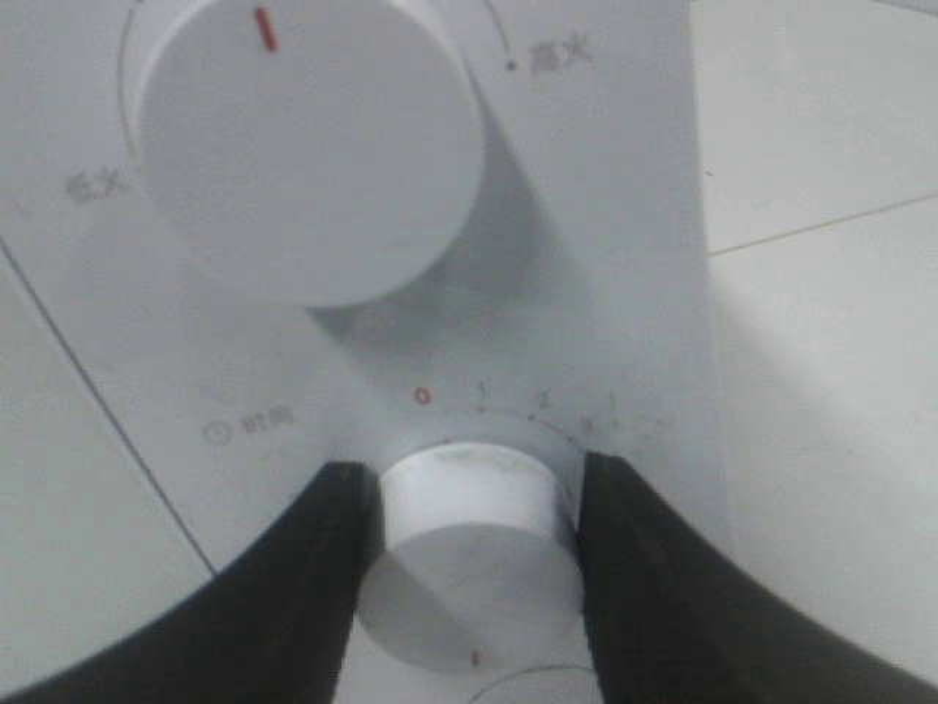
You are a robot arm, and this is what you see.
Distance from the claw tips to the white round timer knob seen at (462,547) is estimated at 14 mm.
